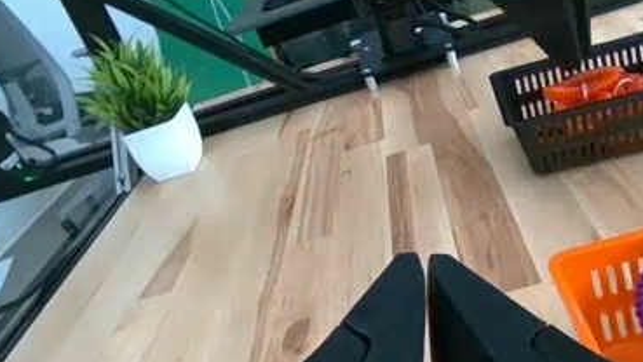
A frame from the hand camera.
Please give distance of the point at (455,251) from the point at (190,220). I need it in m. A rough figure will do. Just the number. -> 0.29
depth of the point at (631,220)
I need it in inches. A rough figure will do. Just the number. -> 13
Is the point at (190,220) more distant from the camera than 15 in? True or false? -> true
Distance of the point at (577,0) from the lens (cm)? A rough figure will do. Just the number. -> 35
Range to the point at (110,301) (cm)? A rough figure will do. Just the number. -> 49
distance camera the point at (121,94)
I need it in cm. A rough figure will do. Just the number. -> 65
